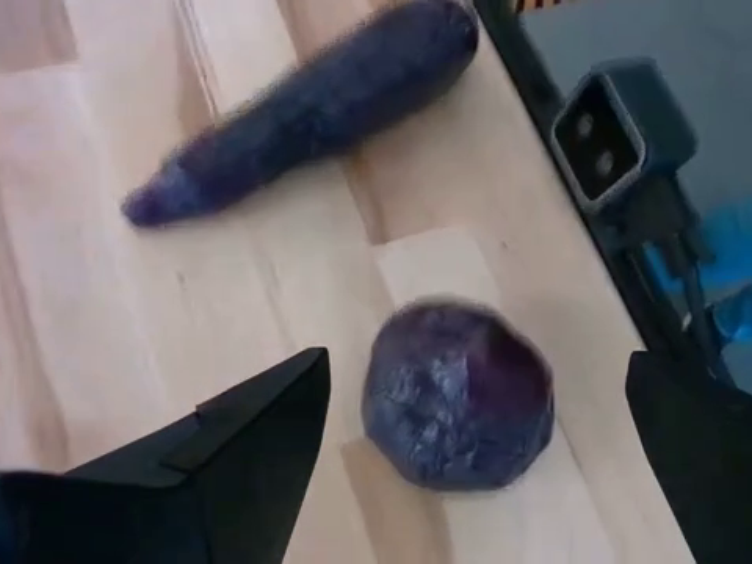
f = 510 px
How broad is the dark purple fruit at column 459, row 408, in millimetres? About 59 mm
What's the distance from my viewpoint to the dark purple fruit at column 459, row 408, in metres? About 0.144 m
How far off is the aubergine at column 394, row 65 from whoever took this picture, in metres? About 0.201 m
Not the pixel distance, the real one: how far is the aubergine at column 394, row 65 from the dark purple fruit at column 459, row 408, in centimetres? About 13.7 cm
